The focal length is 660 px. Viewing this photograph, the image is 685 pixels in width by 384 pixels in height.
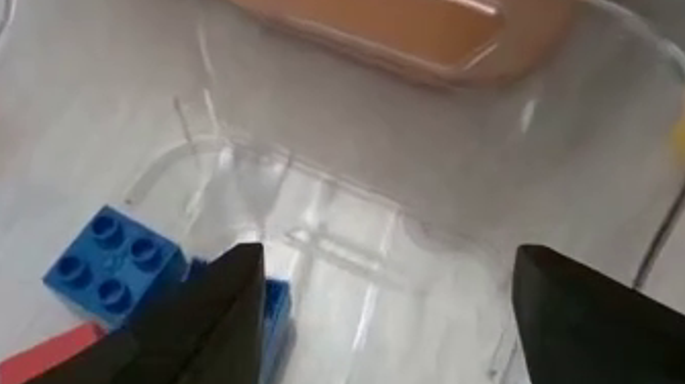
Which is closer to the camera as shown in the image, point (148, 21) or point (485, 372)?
point (485, 372)

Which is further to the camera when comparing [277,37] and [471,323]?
[277,37]

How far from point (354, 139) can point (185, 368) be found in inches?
7.81

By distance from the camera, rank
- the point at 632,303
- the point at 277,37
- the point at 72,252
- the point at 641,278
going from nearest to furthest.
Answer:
the point at 632,303
the point at 72,252
the point at 641,278
the point at 277,37

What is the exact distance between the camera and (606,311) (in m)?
0.08

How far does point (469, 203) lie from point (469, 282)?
0.103ft

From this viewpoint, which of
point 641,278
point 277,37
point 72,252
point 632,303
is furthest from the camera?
point 277,37

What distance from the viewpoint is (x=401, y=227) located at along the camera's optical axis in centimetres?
24.0

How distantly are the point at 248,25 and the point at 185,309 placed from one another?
230mm

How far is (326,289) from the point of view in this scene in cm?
22.8

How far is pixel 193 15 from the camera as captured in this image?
29.3cm

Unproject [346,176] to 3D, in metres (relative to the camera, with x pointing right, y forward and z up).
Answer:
(0.001, 0.251, 0.006)

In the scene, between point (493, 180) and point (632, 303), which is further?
point (493, 180)

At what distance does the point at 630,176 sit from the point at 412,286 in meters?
0.10

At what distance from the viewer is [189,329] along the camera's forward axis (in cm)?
7.4

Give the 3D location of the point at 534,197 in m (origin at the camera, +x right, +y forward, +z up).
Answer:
(0.070, 0.247, -0.002)

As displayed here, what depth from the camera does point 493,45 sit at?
0.24 meters

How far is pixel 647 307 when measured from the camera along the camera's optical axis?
0.08 meters

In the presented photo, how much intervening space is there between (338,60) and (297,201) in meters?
0.07

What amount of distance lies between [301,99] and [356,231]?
64mm

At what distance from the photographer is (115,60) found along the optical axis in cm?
27.9

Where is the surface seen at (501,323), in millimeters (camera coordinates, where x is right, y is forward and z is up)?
(52, 223, -43)

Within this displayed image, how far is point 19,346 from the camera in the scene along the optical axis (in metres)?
0.22
